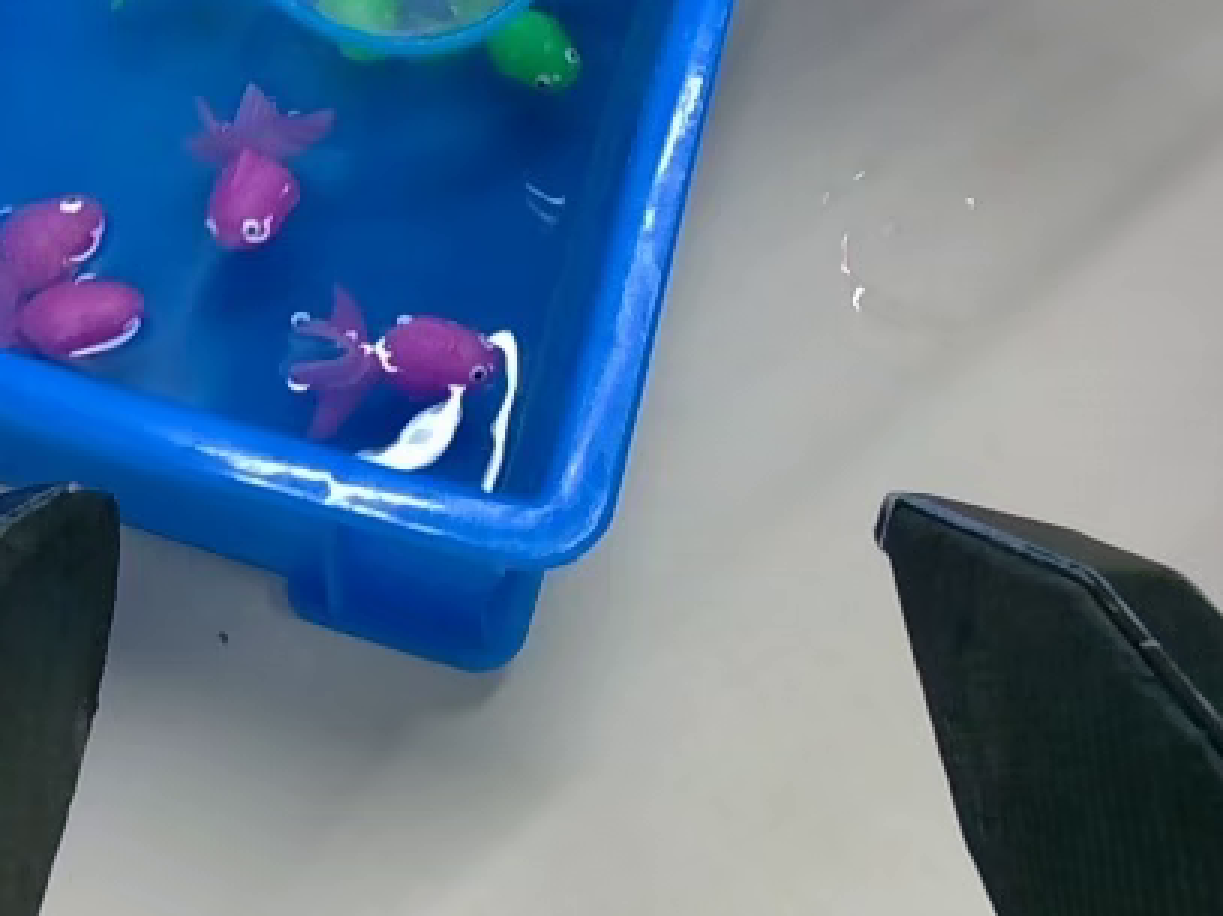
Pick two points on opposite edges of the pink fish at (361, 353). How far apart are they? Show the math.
Real size ≈ 3.3 cm
Edges: (288, 378), (456, 322)
Size in pixels = sqrt((456 - 288)^2 + (378 - 322)^2) = 177 px
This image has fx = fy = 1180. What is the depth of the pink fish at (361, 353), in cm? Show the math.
Depth = focal length * real size / size in pixels = 1180 * 3.3 / 177 = 22.0 cm
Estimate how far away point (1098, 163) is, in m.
0.292
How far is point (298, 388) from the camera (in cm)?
22.0
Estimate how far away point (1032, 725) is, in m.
0.076
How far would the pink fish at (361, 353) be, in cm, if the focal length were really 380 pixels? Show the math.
Depth = focal length * real size / size in pixels = 380 * 3.3 / 177 = 7.1 cm
